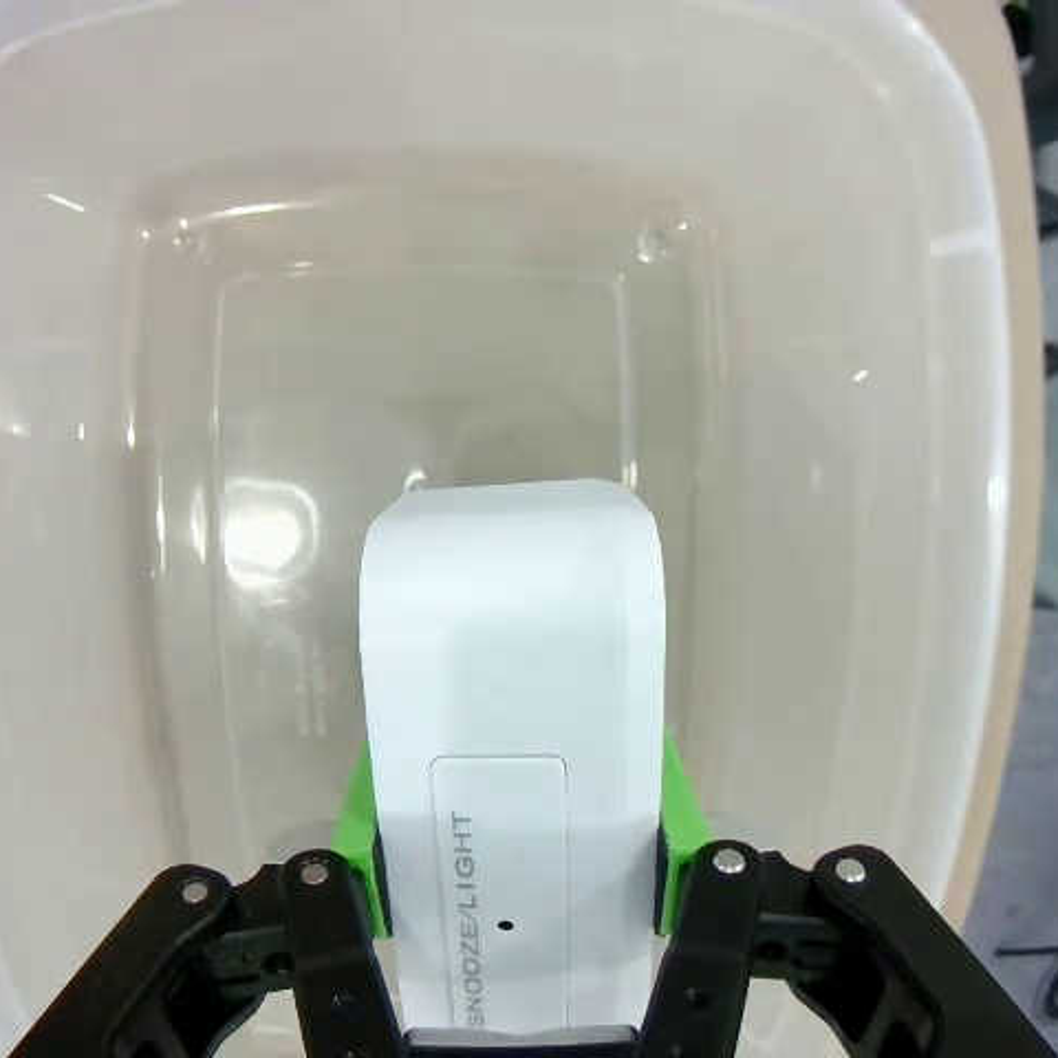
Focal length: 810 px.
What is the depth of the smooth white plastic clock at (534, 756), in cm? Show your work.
Physical size ≈ 4.3 cm
Endpoints: (371, 756), (662, 756)
Apparent size = 662 − 371 = 291 px
Depth = focal length × physical size ÷ apparent size = 810 × 4.3 ÷ 291 = 12.0 cm
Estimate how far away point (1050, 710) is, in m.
1.295
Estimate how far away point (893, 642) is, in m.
0.148
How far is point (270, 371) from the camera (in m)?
0.212
